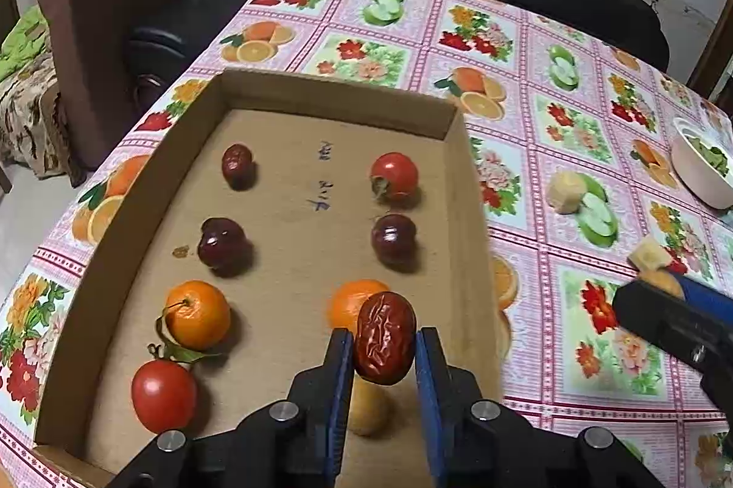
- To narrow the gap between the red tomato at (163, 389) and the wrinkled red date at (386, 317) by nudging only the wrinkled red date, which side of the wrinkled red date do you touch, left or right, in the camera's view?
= right
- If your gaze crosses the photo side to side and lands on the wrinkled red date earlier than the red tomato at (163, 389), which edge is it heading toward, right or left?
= left
